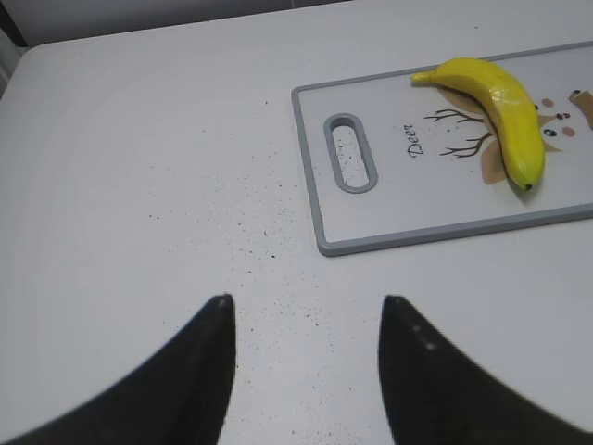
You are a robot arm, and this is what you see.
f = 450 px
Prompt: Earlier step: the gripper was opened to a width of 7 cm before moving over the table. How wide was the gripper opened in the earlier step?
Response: 7 cm

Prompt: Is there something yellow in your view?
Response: Yes, there is.

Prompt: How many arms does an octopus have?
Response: An octopus has eight arms.

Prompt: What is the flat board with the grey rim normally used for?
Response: It is normally used as a surface for cutting and preparing food.

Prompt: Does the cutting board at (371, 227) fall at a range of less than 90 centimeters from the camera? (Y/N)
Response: Y.

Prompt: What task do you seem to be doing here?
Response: Possibly picking up the banana

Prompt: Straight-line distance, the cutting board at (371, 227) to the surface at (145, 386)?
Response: Approximately 34.5 centimeters.

